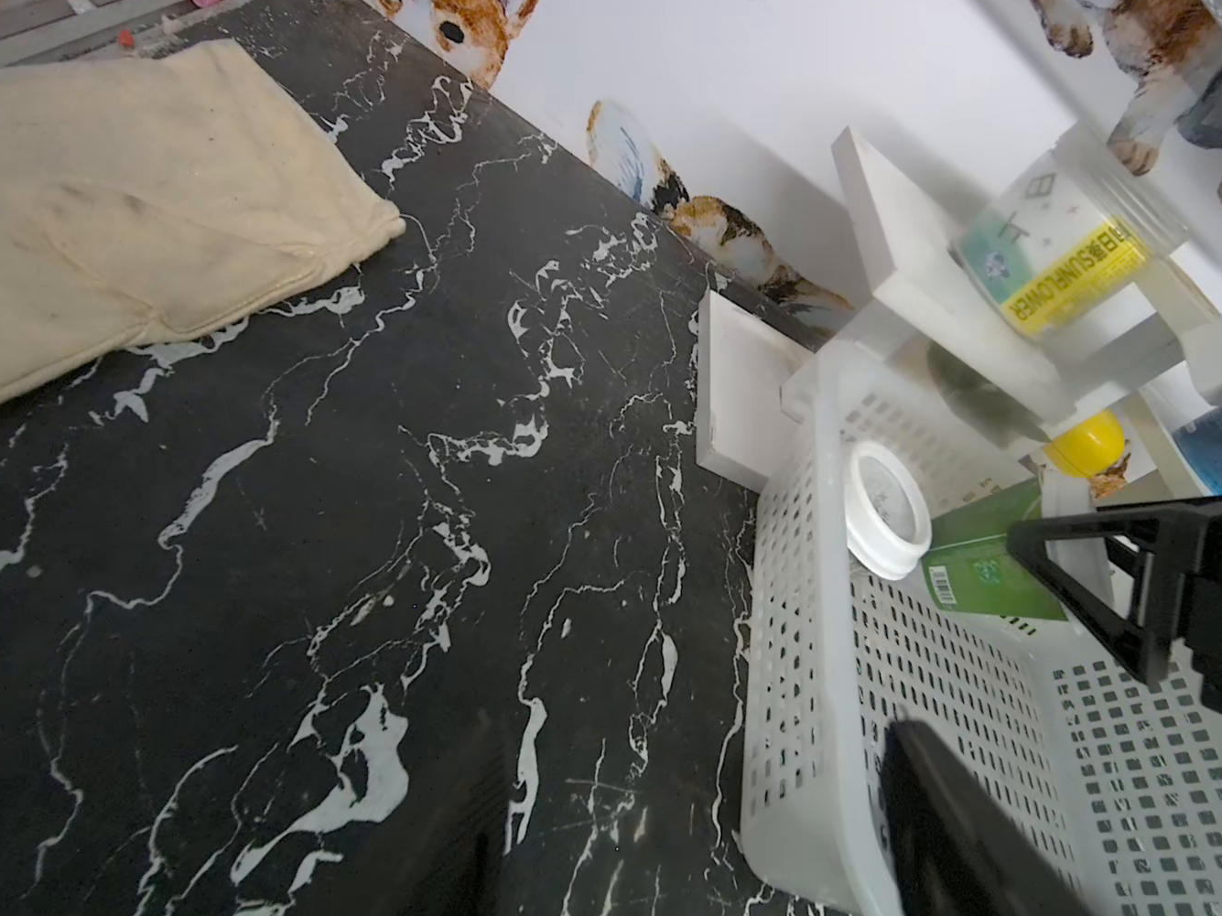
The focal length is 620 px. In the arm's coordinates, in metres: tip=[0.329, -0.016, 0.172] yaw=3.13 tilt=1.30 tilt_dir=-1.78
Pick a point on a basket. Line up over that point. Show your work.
Basket: at (1127, 779)
Where the gripper would land: (398, 895)
Error right in the image ≈ 0.422 m
Error up in the image ≈ 0.085 m
Image right, in the arm's axes = (cos(yaw), sin(yaw)) = (cos(3.13), sin(3.13)) = (-1.000, 0.012)
Image up, in the arm's axes = (-sin(yaw), cos(yaw)) = (-0.012, -1.000)
Move = error right × image right + error up × image up = 0.422 × (-1.000, 0.012) + 0.085 × (-0.012, -1.000) = (-0.423, -0.080) m
Goal = tip + move = (0.329, -0.016) + (-0.423, -0.080) = (-0.094, -0.096) m
Length of the move = √((-0.423)² + (-0.080)²) = 0.430 m
Lined up to begin with (within 0.02 m)? 0.430 ≥ 0.02, so no
